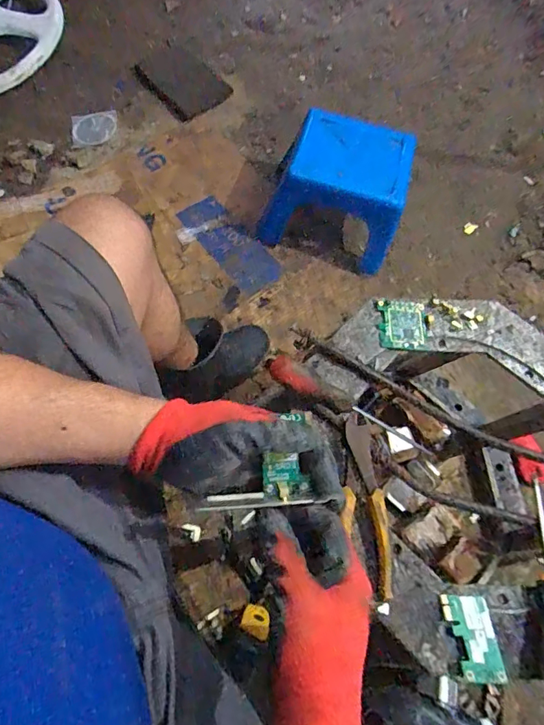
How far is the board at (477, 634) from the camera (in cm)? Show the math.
Edge pixels: (461, 594), (487, 685)
True span ≈ 8.8 cm
Span in the image = √((487 - 461)² + (685 - 594)²) = 95 px
Focal length ≈ 450 px
Depth = focal length × true span / span in the image = 450 × 8.8 / 95 = 41.7 cm
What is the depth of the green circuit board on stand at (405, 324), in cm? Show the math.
Edge pixels: (377, 326), (427, 326)
True span ≈ 6.4 cm
Span in the image = 427 - 377 = 50 px
Depth = focal length × true span / span in the image = 450 × 6.4 / 50 = 57.6 cm
